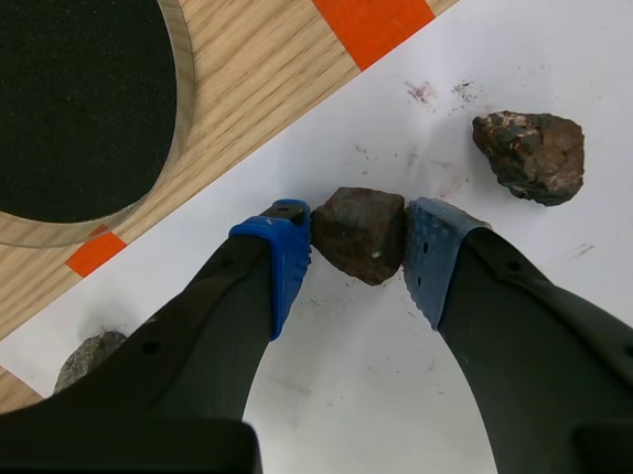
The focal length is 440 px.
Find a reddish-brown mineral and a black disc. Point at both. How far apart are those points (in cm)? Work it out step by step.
Reddish-brown mineral: at (528, 154), depth ~ 8.8 cm
Black disc: at (64, 72), depth ~ 10.3 cm
Offset in the image plane ~ 10.6 cm
Depth offset = 10.3 - 8.8 = 1.5 cm
Straight-line distance = sqrt(offset in the image plane**2 + depth offset**2) = sqrt(10.6**2 + 1.5**2) = 10.7 cm
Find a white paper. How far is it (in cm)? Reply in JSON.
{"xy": [581, 39], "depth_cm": 9.6}
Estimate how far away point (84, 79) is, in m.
0.103
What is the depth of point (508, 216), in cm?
11.5
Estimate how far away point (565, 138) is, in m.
0.088
